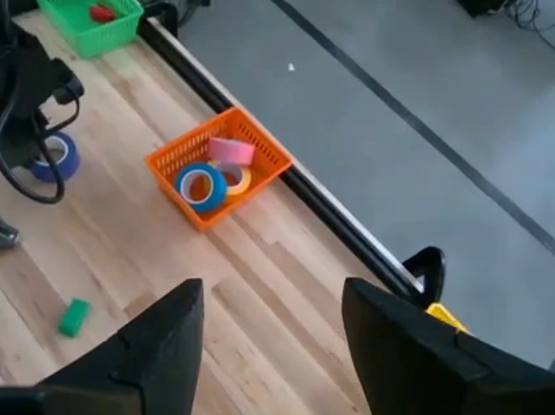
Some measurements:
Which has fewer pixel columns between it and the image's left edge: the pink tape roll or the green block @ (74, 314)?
The green block.
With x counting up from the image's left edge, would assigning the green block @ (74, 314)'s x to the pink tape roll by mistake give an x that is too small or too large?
Too small.
